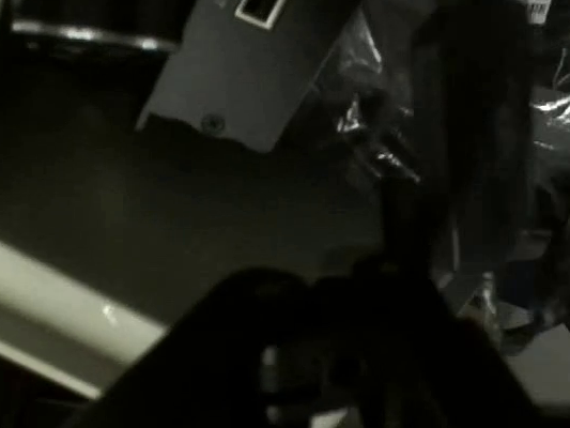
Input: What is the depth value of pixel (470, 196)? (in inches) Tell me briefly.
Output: From where the picture was taken, pixel (470, 196) is about 6.3 in away.
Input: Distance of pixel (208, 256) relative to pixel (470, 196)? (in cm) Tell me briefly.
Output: From pixel (470, 196) to pixel (208, 256) it is 6.1 cm.
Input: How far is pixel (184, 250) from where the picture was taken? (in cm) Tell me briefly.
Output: Pixel (184, 250) is at a depth of 17.9 cm.
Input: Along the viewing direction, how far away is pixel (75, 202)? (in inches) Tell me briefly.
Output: The camera is separated from pixel (75, 202) by 6.9 in.
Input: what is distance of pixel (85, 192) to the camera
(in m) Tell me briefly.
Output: From the viewpoint of this photo, pixel (85, 192) is 0.178 m away.
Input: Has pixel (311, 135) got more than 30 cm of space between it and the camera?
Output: No
